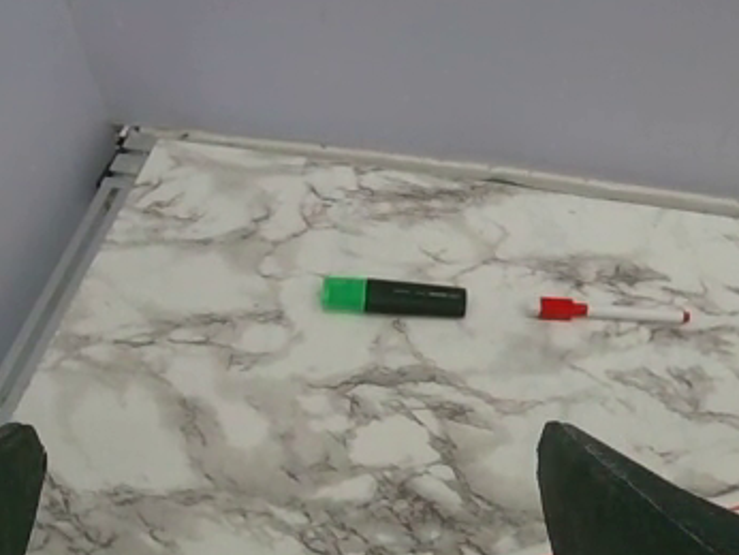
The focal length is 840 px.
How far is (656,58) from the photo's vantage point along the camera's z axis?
0.607 meters

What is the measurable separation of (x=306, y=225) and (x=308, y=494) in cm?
23.1

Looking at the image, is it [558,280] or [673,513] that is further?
[558,280]

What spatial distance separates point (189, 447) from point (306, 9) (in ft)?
1.096

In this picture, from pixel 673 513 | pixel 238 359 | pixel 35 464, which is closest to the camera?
pixel 673 513

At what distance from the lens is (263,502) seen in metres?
0.524

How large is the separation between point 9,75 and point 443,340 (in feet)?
1.218

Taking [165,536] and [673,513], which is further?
[165,536]

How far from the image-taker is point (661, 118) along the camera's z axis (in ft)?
2.109

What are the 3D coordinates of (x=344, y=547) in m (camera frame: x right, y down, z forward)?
(-0.015, 0.166, 0.504)

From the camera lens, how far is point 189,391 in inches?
22.73

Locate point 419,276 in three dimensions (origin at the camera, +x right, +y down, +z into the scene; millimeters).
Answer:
(37, 0, 637)

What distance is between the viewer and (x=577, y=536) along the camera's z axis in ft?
0.410

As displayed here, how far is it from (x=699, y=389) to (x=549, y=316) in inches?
4.35

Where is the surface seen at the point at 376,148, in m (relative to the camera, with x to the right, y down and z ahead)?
(0.005, -0.109, 0.727)

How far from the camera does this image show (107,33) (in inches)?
27.34

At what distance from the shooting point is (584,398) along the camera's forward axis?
0.567 m

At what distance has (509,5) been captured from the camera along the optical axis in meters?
0.601

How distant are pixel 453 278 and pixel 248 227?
6.65 inches

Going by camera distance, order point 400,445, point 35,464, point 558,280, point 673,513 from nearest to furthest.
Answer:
point 673,513 → point 35,464 → point 400,445 → point 558,280

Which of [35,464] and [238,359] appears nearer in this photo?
[35,464]

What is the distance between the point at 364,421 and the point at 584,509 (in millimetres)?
444

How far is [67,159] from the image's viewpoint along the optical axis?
704 mm
